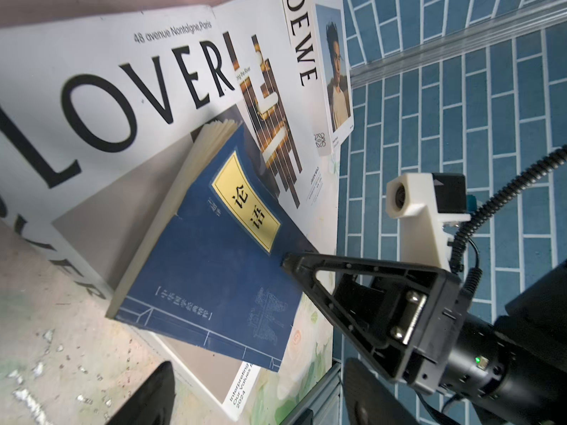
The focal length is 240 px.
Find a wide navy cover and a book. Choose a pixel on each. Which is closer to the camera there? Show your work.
Wide navy cover: at (214, 294), depth: about 15.7 cm
Book: at (315, 25), depth: about 35.4 cm
Compare the depths: 15.7 < 35.4
Answer: wide navy cover
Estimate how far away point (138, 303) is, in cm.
12.0
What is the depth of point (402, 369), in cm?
13.0
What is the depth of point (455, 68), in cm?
55.7
